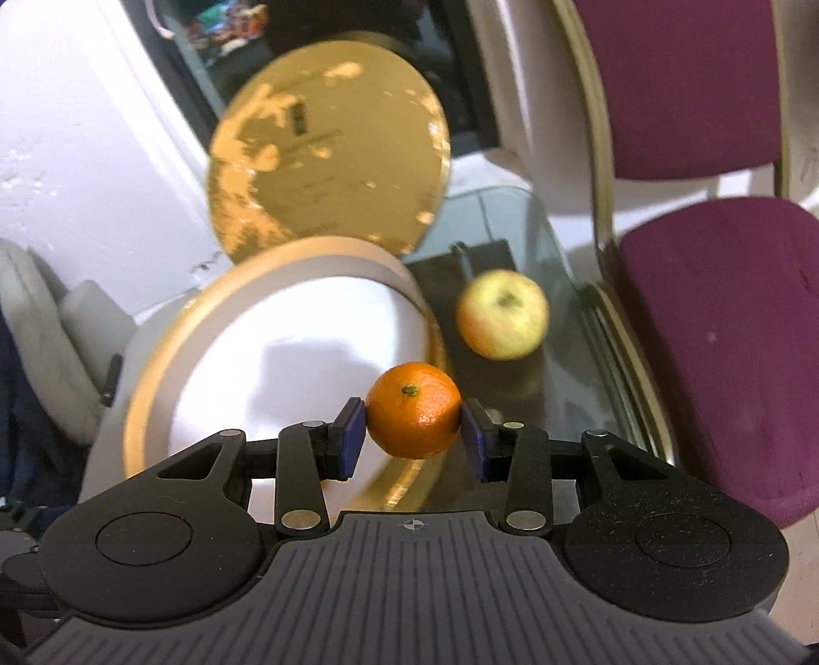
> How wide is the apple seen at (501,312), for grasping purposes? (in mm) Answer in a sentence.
The true width of the apple seen at (501,312) is 81 mm.
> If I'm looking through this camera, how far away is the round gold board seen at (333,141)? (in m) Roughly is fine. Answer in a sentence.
The distance from the camera to the round gold board seen at (333,141) is 0.44 m.
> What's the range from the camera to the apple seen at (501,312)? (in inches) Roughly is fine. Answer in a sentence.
In this image, the depth of the apple seen at (501,312) is roughly 12 in.
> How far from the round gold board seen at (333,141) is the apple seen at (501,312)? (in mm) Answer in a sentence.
The distance from the apple seen at (501,312) to the round gold board seen at (333,141) is 318 mm.
